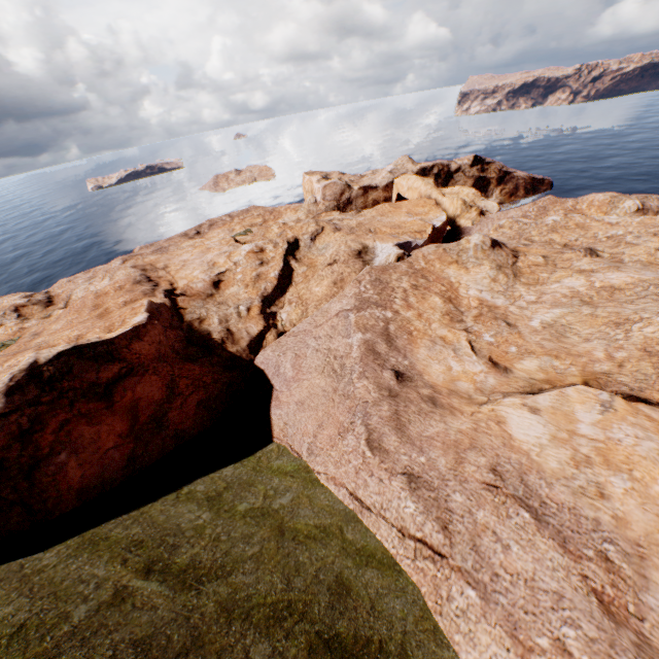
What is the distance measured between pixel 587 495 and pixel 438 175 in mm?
66897

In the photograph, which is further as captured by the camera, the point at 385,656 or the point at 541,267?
the point at 541,267

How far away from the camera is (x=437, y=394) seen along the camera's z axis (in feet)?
62.7

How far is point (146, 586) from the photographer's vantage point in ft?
35.0

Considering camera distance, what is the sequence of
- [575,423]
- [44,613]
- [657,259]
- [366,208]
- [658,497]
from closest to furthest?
[44,613]
[658,497]
[575,423]
[657,259]
[366,208]

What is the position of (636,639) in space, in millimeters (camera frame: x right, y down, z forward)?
(8716, 8804, 9344)

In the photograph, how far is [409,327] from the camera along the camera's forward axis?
78.6 feet

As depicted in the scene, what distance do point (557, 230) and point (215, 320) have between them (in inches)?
1462

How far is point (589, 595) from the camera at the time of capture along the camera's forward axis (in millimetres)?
10359

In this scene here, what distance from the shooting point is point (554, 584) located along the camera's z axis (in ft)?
35.3

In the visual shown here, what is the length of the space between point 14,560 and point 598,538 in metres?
20.3

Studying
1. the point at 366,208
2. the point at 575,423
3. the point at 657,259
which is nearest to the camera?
the point at 575,423

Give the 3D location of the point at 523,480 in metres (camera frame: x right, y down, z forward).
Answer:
(8.14, 6.32, 13.81)

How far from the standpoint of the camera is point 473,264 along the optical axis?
3056cm

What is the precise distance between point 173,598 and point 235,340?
20135mm

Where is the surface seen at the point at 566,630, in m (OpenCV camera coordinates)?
(7.07, 8.97, 9.81)

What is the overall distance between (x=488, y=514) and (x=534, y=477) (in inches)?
108

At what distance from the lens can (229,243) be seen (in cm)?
4700

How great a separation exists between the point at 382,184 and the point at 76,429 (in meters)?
63.1

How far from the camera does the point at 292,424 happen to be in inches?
834

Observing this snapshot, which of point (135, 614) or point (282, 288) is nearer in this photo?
point (135, 614)

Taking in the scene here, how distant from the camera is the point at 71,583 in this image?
1041cm

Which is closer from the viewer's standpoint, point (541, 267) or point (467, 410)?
point (467, 410)
